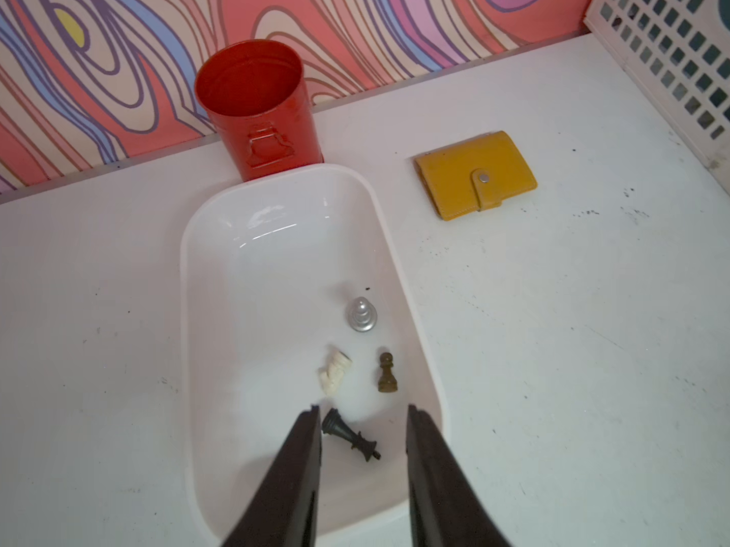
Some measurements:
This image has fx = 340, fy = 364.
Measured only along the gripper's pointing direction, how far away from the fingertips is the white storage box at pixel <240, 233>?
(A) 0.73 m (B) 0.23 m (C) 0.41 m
B
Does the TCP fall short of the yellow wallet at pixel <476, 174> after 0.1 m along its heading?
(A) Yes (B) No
A
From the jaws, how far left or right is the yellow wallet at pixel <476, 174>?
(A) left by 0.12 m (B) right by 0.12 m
B
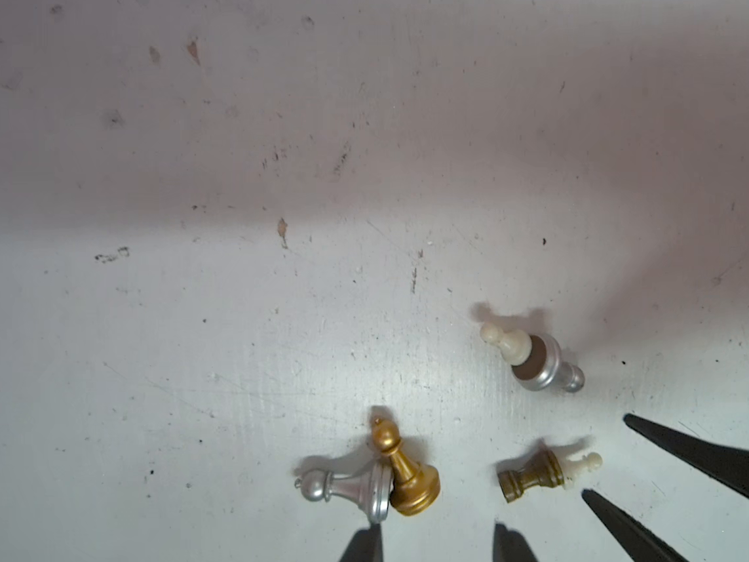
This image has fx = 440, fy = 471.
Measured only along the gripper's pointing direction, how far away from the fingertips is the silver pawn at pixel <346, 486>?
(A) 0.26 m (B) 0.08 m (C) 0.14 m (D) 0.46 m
B
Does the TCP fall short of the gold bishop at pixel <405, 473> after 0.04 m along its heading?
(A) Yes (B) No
A
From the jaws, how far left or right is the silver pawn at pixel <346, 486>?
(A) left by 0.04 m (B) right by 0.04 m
A
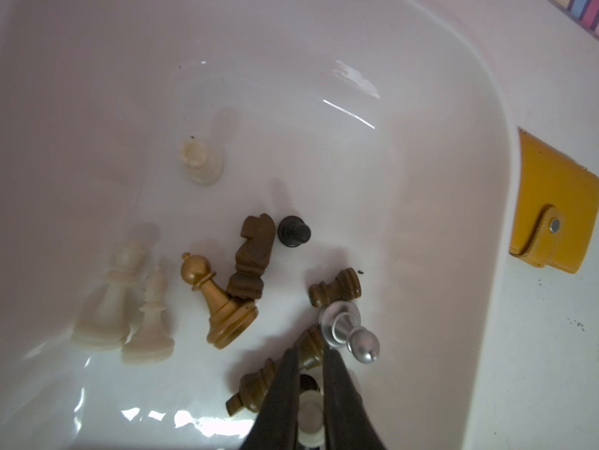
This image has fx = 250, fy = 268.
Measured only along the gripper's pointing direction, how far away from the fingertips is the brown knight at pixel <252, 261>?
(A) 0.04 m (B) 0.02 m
A
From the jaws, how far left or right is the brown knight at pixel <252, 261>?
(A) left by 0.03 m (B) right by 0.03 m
A
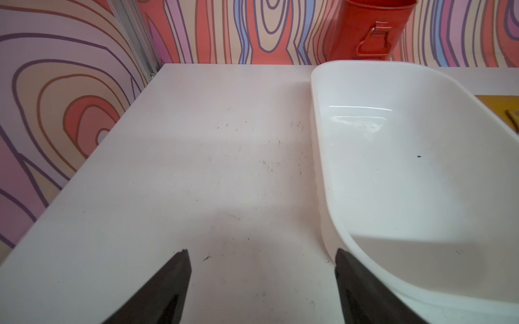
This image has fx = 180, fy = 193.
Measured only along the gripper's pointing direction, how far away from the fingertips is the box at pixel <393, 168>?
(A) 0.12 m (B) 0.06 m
A
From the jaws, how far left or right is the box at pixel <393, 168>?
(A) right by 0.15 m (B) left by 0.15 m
A
